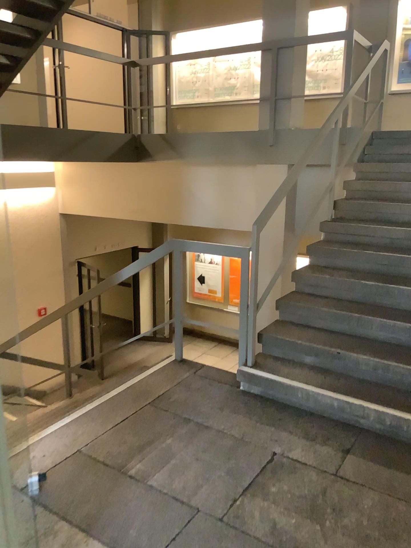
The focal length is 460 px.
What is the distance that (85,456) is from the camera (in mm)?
2320

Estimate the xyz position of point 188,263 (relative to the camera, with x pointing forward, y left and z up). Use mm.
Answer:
(3332, 118, 34)

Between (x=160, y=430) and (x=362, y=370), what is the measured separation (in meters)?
1.28

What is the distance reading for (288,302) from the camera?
11.3 feet

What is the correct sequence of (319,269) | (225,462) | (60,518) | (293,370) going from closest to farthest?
(60,518) < (225,462) < (293,370) < (319,269)

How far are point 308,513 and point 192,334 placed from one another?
1.70 m

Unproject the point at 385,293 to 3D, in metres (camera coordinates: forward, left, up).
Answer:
(3.25, -1.28, -0.18)

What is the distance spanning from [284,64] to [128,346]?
11.0ft

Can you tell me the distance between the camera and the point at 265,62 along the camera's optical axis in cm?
494

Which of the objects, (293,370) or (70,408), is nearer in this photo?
(70,408)

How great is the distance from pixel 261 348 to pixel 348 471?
3.49ft

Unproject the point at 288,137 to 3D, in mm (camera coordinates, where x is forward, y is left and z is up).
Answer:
(4941, -909, 1411)

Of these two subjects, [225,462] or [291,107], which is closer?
[225,462]

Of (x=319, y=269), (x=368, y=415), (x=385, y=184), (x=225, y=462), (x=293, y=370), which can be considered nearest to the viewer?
(x=225, y=462)

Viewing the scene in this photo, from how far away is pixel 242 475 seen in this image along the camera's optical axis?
2203 millimetres

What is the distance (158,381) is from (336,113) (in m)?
2.71

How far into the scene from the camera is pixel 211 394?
116 inches

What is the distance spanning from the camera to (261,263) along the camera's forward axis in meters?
3.12

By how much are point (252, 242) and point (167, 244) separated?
696 millimetres

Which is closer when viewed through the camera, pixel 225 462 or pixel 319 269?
pixel 225 462

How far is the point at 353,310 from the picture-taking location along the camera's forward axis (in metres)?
3.21

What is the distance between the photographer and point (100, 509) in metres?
1.97

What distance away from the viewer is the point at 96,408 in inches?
109
